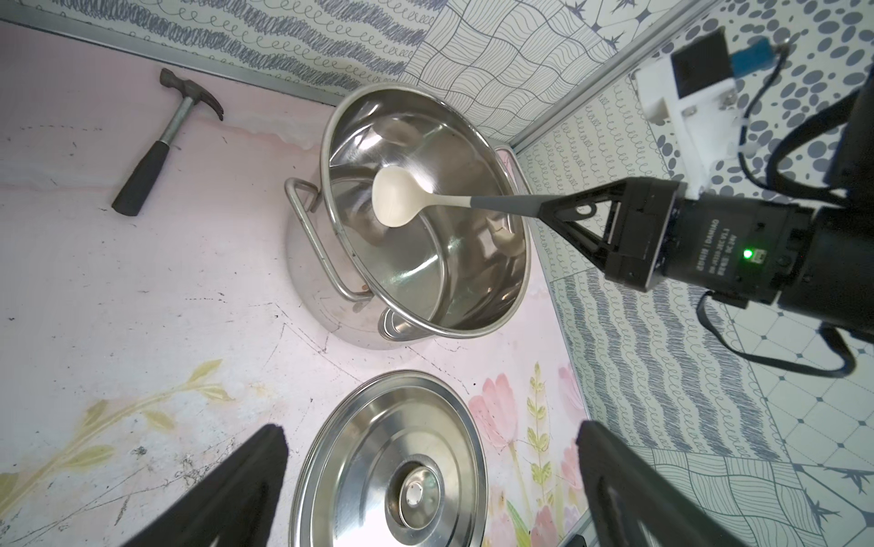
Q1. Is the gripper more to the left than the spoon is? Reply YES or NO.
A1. NO

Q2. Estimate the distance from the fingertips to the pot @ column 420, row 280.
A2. That's about 38.4 cm.

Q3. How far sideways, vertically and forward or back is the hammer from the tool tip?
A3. The move is 28.9 cm left, 0.7 cm up and 22.4 cm forward.

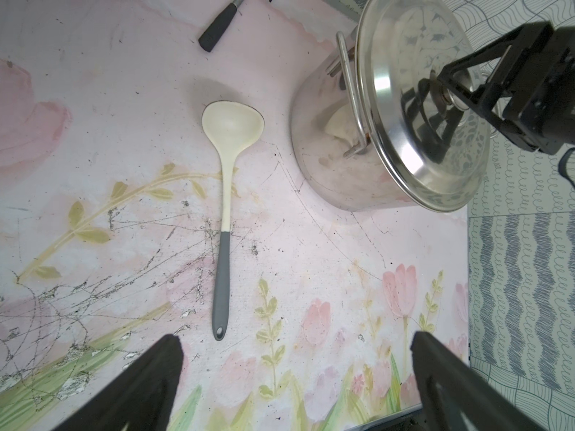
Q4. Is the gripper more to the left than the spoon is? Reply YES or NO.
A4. NO

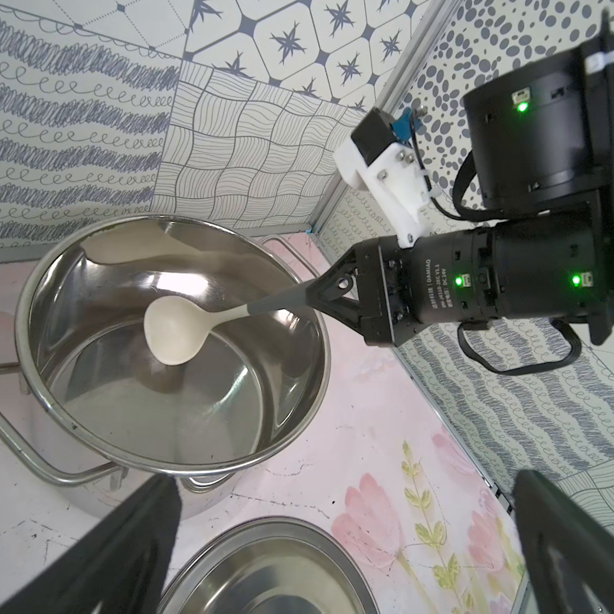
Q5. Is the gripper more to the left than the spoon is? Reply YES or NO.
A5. NO

